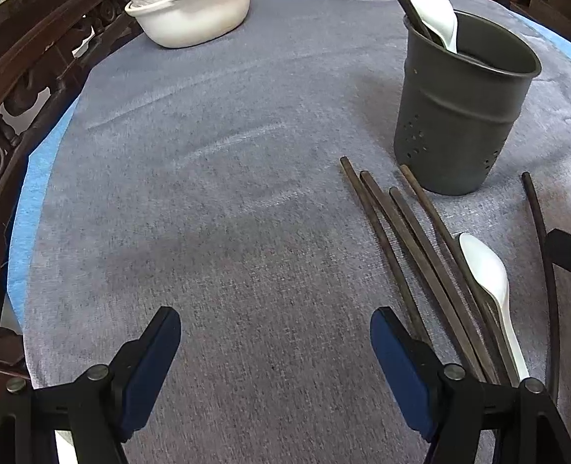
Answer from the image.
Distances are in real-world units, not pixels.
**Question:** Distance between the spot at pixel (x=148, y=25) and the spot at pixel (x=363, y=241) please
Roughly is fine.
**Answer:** 14 inches.

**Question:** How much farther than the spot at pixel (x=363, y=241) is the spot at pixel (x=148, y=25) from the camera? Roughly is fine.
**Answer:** 5 inches.

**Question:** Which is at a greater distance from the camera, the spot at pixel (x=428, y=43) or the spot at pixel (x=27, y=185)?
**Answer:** The spot at pixel (x=27, y=185).

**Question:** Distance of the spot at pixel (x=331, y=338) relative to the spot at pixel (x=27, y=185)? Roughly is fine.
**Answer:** 13 inches.

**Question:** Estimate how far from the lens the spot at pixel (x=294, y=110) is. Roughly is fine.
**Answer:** 9 inches.

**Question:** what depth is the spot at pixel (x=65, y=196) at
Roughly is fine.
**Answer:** 9 inches.

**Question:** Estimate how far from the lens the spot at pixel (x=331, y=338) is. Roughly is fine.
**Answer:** 6 inches.

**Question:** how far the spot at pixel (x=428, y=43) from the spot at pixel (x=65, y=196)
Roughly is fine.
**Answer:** 12 inches.

